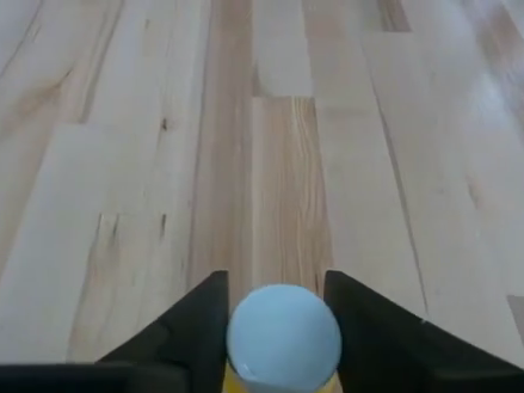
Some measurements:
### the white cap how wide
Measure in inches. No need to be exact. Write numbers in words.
One inch.

